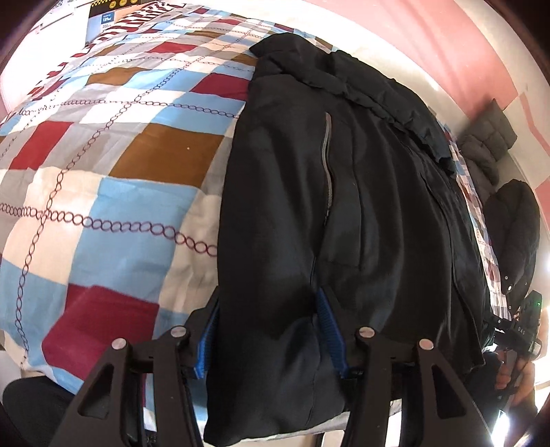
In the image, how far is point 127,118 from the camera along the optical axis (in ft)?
0.519

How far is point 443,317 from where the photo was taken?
0.122m

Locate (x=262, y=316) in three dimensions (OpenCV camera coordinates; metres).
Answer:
(-0.005, 0.038, 0.099)

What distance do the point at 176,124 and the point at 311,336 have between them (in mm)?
218

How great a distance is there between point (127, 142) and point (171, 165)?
5.7 centimetres

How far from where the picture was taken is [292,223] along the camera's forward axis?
0.426 ft

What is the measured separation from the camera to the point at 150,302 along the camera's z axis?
0.343 feet

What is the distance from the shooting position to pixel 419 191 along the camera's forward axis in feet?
0.607

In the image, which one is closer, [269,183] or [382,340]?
[382,340]

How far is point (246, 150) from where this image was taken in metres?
0.145

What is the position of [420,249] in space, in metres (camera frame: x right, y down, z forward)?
(0.135, 0.011, 0.158)

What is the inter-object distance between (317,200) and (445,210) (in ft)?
0.675

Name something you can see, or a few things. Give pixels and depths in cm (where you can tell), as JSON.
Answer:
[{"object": "grey quilted garment", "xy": [488, 148]}, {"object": "large black jacket", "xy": [344, 206], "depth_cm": 15.2}, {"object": "checked bed cover", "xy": [120, 206], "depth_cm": 12.5}]

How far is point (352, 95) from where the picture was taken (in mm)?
279

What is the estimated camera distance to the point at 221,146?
181 millimetres

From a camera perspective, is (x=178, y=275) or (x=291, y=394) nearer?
(x=291, y=394)

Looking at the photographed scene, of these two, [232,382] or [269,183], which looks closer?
[232,382]

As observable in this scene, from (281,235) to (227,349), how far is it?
0.222 feet
